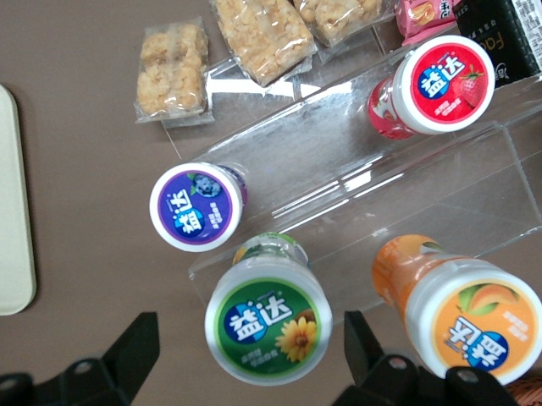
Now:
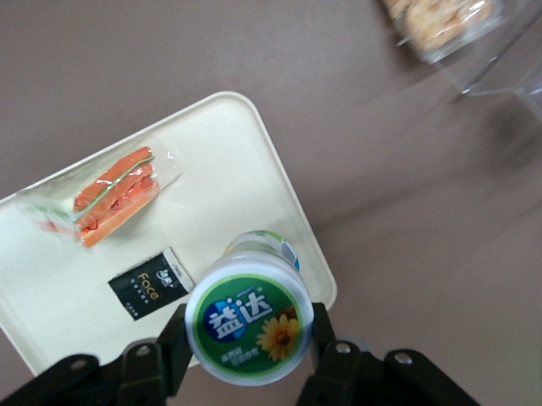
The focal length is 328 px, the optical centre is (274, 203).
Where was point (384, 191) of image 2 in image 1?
[108, 223]
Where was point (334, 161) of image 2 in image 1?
[73, 179]
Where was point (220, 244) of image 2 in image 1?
out of view
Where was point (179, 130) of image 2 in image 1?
out of view
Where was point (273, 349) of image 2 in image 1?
moved
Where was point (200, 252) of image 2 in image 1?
out of view
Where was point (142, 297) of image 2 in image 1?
out of view
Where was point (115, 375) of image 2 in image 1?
on the gripper
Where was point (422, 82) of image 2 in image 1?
[168, 142]
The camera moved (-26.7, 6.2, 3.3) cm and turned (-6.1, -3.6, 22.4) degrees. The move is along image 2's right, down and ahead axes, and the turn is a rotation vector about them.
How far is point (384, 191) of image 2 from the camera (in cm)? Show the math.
Same point in image 1: (108, 223)
Lens distortion: small
Without the rotation = (108, 223) rotated by (6.1, 3.6, -22.4) degrees = (147, 244)
Shift in x = 147 - 384 = -237 px
Pixels from centre = 147 - 274 = -127 px
Depth = (focal length * move right - pixels from centre * move ahead) / shift = (328 * (-26.7) - (-127) * 3.3) / (-237) = (-8757.6 - (-419.1)) / (-237) = -8338.5 / (-237) = 35.2 cm
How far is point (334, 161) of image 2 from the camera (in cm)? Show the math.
Same point in image 1: (73, 179)
Lens distortion: small
Without the rotation = (73, 179) rotated by (6.1, 3.6, -22.4) degrees = (99, 218)
Shift in x = 99 - 334 = -235 px
Pixels from centre = 99 - 274 = -175 px
Depth = (focal length * move right - pixels from centre * move ahead) / shift = (328 * (-26.7) - (-175) * 3.3) / (-235) = (-8757.6 - (-577.5)) / (-235) = -8180.1 / (-235) = 34.8 cm
